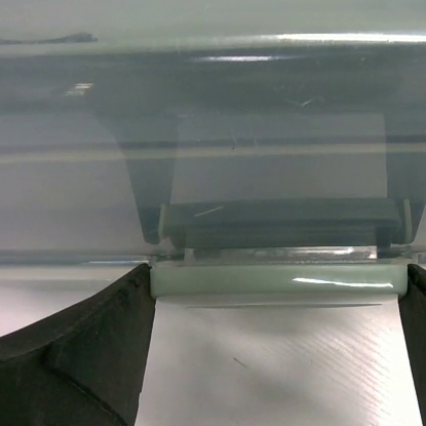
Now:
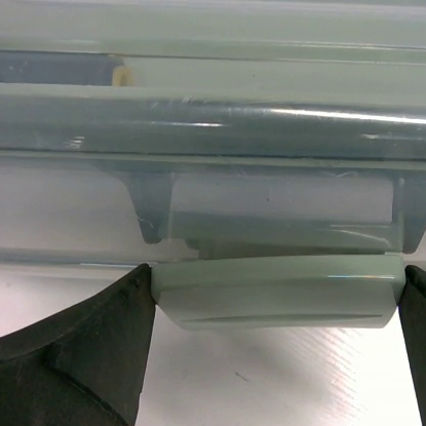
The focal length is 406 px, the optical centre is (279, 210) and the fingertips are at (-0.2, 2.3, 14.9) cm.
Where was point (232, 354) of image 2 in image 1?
[231, 341]
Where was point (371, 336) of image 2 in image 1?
[375, 321]
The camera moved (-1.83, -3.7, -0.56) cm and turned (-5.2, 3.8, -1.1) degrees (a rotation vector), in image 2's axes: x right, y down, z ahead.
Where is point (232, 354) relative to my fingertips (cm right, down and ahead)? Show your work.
In image 1: (231, 341)
Lens distortion: small
With the camera's turn undone = (231, 341) rotated by (5.2, -3.8, 1.1) degrees = (203, 301)
Disparity in y = 301 - 354 = -53 px
Pixels from centre = 301 - 210 = 91 px
Depth = (focal length * move down - pixels from centre * move ahead) / disparity = (406 * (-3.7) - 91 * (-0.56)) / (-53) = (-1502.2 - (-50.96)) / (-53) = -1451.24 / (-53) = 27.4 cm
Right of the camera = (x - centre x) * depth / focal length = (232 - 279) * 27.4 / 406 = -3.2 cm
Down from the camera = (y - centre y) * depth / focal length = (354 - 210) * 27.4 / 406 = 9.7 cm
From the fingertips = (right, down, depth) - fingertips = (-3.2, 9.7, 27.4) - (-0.2, 2.3, 14.9) = (-3.0, 7.4, 12.5) cm
Would closing now pinch that exact spot? no
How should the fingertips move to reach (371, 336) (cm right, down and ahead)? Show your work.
In image 1: (375, 321)
Lens distortion: small
With the camera's turn undone = (375, 321) rotated by (5.2, -3.8, 1.1) degrees = (344, 283)
Disparity in y = 283 - 336 = -53 px
Pixels from centre = 283 - 210 = 73 px
Depth = (focal length * move down - pixels from centre * move ahead) / disparity = (406 * (-3.7) - 73 * (-0.56)) / (-53) = (-1502.2 - (-40.88)) / (-53) = -1461.32 / (-53) = 27.6 cm
Right of the camera = (x - centre x) * depth / focal length = (371 - 279) * 27.6 / 406 = 6.3 cm
Down from the camera = (y - centre y) * depth / focal length = (336 - 210) * 27.6 / 406 = 8.6 cm
From the fingertips = (right, down, depth) - fingertips = (6.3, 8.6, 27.6) - (-0.2, 2.3, 14.9) = (6.5, 6.3, 12.7) cm
Would closing now pinch that exact spot? no
